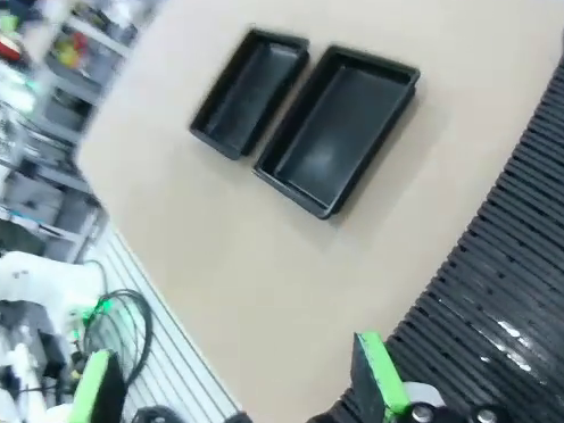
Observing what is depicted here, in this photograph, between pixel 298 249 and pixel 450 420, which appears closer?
pixel 450 420

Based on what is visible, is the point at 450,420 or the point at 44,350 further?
the point at 44,350

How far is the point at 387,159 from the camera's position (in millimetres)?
433

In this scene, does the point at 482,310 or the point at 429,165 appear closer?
the point at 482,310

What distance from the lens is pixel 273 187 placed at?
0.477m

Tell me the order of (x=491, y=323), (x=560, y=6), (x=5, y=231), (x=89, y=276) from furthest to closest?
(x=5, y=231) > (x=89, y=276) > (x=560, y=6) > (x=491, y=323)

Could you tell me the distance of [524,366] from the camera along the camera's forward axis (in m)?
0.270

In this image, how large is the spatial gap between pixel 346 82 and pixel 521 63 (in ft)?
0.708

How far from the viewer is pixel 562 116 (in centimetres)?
30.8

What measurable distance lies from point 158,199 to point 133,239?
0.085 metres

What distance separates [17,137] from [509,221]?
8.275ft

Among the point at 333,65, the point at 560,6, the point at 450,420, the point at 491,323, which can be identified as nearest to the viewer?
the point at 450,420

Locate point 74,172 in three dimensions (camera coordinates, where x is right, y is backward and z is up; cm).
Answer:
(-145.9, -265.8, 29.7)

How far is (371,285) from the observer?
0.399 meters

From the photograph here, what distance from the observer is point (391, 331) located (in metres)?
0.370

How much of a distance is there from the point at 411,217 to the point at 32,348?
3.684 feet

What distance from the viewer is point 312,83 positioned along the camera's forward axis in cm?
49.7

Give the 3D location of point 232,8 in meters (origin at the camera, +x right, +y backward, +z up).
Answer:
(-0.089, -0.722, 0.389)

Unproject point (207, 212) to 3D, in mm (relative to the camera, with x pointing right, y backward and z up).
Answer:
(-106, -581, 0)

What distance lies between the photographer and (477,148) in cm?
37.4

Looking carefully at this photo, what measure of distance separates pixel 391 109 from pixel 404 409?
1.176ft

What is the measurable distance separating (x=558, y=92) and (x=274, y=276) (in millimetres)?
365

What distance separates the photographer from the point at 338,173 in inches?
18.19
